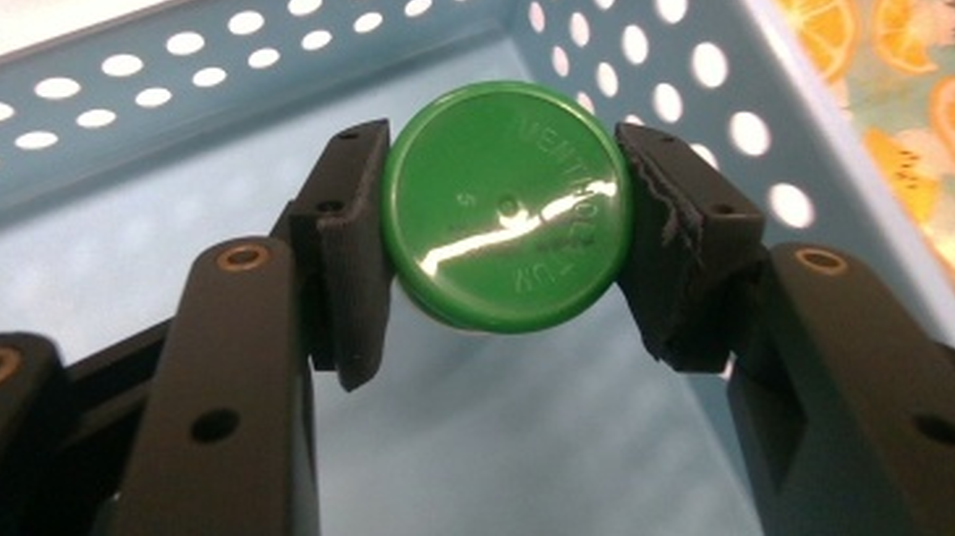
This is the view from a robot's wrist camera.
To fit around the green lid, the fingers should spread 4 centimeters.
